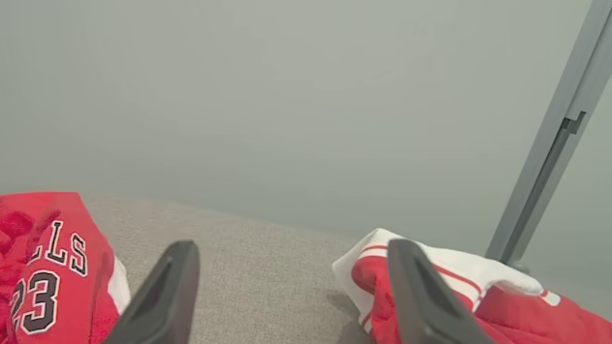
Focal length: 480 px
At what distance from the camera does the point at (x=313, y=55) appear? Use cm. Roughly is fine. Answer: 68
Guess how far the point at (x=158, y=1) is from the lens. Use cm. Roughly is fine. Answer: 67
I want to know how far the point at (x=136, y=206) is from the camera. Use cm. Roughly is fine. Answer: 44
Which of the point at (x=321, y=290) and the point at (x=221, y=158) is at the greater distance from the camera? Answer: point at (x=221, y=158)
